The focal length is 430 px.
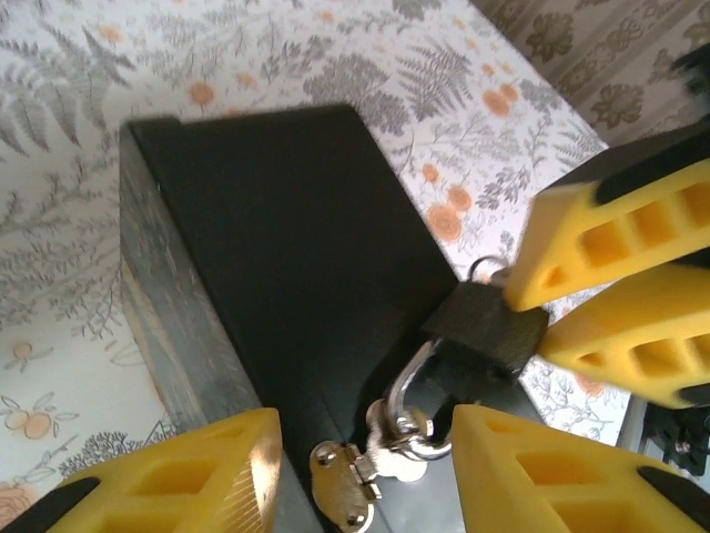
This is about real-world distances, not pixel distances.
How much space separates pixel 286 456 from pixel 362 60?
0.441 m

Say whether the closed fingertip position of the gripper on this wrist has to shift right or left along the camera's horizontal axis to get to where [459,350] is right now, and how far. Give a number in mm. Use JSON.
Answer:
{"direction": "right", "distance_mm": 28}

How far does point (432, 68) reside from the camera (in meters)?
0.505

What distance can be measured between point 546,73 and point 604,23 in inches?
3.78

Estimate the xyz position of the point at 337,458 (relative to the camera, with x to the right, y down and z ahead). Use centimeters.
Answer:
(-0.5, 4.8, 11.0)

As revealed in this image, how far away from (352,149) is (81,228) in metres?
0.212

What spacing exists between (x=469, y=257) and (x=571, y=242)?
30.1cm

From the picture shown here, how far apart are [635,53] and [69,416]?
0.732 m

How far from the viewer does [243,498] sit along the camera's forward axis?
6.7 centimetres

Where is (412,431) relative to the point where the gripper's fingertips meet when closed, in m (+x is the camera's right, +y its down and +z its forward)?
(0.013, 0.010, 0.024)

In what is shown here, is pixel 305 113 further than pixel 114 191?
No

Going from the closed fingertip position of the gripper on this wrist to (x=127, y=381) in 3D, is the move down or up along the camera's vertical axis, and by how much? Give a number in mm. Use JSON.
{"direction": "down", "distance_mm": 33}

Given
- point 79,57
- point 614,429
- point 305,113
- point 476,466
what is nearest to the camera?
point 476,466

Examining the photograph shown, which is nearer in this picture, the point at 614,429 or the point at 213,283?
the point at 213,283

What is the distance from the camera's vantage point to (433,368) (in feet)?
0.428

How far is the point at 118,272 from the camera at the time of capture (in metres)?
0.275

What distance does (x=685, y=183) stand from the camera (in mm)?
100

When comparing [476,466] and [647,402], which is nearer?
[476,466]

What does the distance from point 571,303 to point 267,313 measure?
40.2cm

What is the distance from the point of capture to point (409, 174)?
1.376ft

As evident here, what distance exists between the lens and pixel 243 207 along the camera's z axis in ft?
0.426

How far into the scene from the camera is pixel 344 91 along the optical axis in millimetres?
427

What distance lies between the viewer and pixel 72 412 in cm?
23.6

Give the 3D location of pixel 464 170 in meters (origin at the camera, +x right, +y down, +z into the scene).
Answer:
(0.111, -0.102, 0.456)

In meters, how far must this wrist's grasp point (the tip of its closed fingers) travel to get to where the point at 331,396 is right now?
0.024

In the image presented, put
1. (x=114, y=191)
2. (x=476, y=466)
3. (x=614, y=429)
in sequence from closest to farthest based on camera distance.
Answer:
(x=476, y=466) < (x=114, y=191) < (x=614, y=429)

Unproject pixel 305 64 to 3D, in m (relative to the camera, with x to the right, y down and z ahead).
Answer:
(-0.052, -0.197, 0.419)
